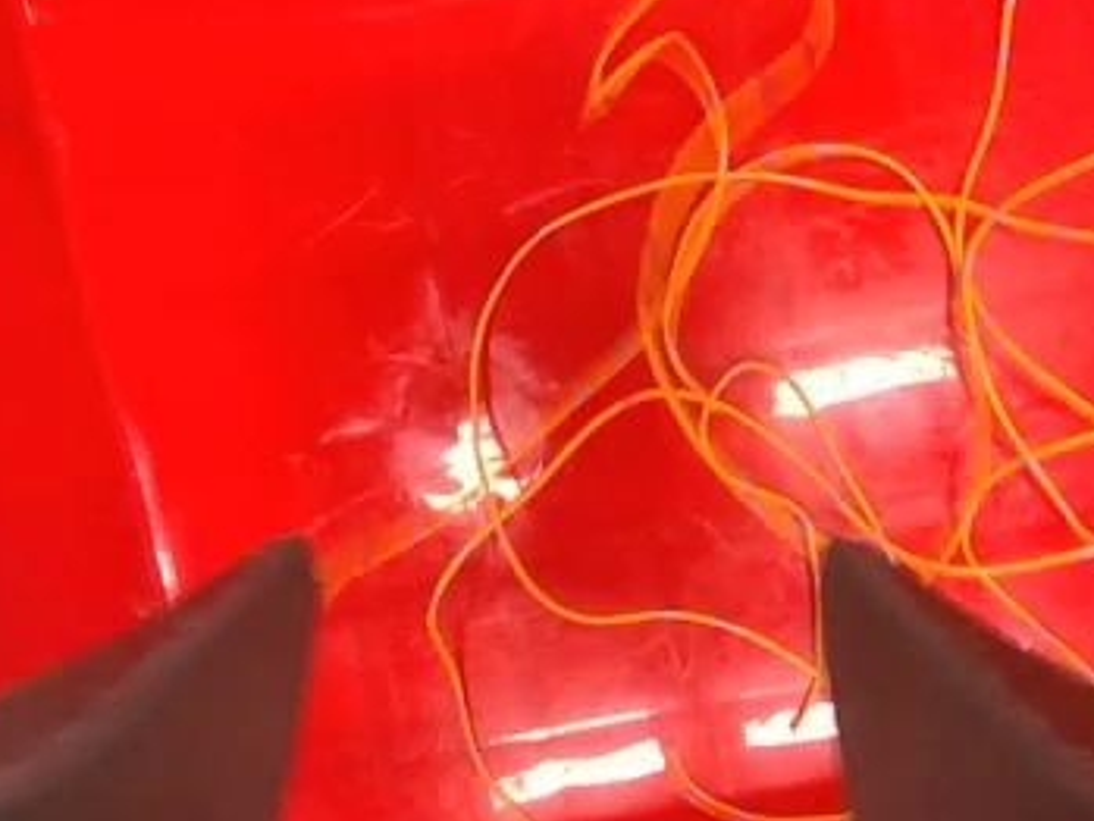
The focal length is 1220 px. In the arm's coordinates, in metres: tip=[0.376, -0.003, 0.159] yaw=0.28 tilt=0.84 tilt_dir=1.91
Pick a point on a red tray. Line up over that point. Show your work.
Red tray: at (177, 10)
Where the gripper would land: (619, 467)
Gap right in the image ≈ -0.107 m
Gap up in the image ≈ 0.111 m
Image right, in the arm's axes = (cos(yaw), sin(yaw)) = (cos(0.28), sin(0.28)) = (0.961, 0.276)
Image up, in the arm's axes = (-sin(yaw), cos(yaw)) = (-0.276, 0.961)
Move = gap right * image right + gap up * image up = -0.107 * (0.961, 0.276) + 0.111 * (-0.276, 0.961) = (-0.133, 0.077) m
Target = tip + move = (0.376, -0.003) + (-0.133, 0.077) = (0.243, 0.074) m
Length of the move = sqrt((-0.133)^2 + 0.077^2) = 0.154 m
Lined up before moving (within 0.02 m)? 0.154 >= 0.02, so no
